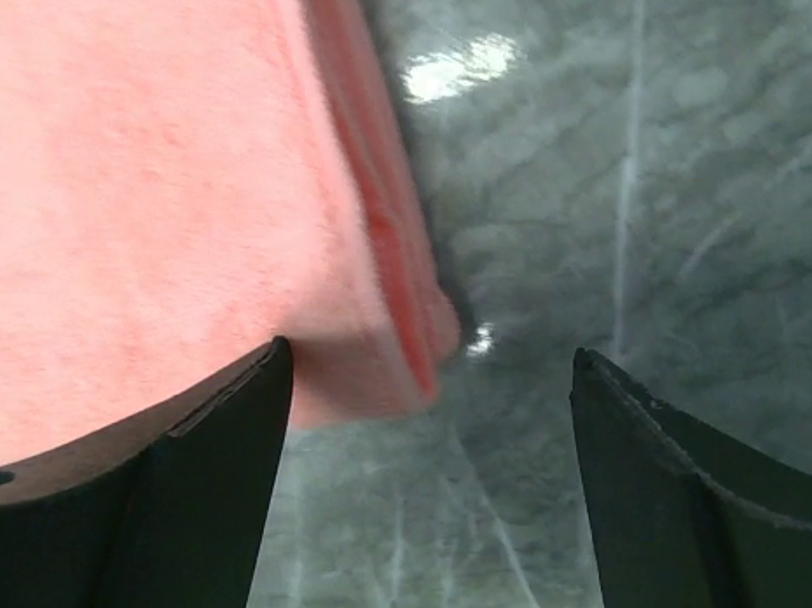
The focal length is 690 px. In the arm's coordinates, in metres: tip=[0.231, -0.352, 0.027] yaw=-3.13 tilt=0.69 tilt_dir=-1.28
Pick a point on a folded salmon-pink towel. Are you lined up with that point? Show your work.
Folded salmon-pink towel: at (112, 154)
Going straight down, the gripper lands at: (429, 361)
Error right in the picture: about -0.072 m
Error up in the picture: about 0.044 m
Picture right, in the arm's axes = (cos(yaw), sin(yaw)) = (cos(-3.13), sin(-3.13)) = (-1.000, -0.012)
Picture up, in the arm's axes = (-sin(yaw), cos(yaw)) = (0.012, -1.000)
Move = error right * picture right + error up * picture up = -0.072 * (-1.000, -0.012) + 0.044 * (0.012, -1.000) = (0.073, -0.043) m
Goal = tip + move = (0.231, -0.352) + (0.073, -0.043) = (0.304, -0.395) m
Distance to move = sqrt(0.073^2 + (-0.043)^2) = 0.085 m
Lined up (within 0.02 m)? 0.085 >= 0.02, so no
